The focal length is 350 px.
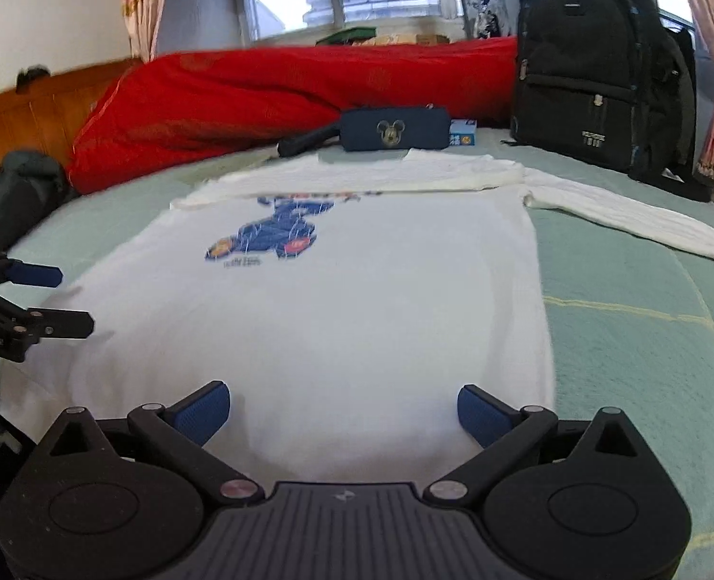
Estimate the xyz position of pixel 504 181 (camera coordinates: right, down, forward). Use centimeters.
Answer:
(14.7, -10.8, 32.1)

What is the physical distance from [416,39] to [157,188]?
164.0 centimetres

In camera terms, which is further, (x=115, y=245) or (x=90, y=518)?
(x=115, y=245)

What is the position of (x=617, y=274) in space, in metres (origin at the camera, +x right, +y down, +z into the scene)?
(0.190, -0.013, 0.207)

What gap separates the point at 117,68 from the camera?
1176mm

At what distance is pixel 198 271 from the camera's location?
0.27 meters

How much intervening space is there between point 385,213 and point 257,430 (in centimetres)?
21.6

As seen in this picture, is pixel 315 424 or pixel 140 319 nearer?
pixel 315 424

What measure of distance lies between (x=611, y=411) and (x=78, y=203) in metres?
1.11

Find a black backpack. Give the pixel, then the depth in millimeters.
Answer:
[596,76], 420 millimeters

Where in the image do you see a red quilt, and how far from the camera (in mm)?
[285,91], 746 mm

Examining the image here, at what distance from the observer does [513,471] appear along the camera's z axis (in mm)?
66

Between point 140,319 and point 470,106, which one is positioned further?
point 470,106

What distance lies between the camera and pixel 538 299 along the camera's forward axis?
181mm

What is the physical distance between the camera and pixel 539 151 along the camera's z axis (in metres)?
0.54

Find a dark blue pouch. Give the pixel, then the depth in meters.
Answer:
(395, 129), 0.574 meters

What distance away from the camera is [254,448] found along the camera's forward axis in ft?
0.44

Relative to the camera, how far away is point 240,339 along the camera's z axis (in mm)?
189

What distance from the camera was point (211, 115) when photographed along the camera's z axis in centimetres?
77.2

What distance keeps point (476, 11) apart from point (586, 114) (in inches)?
58.01
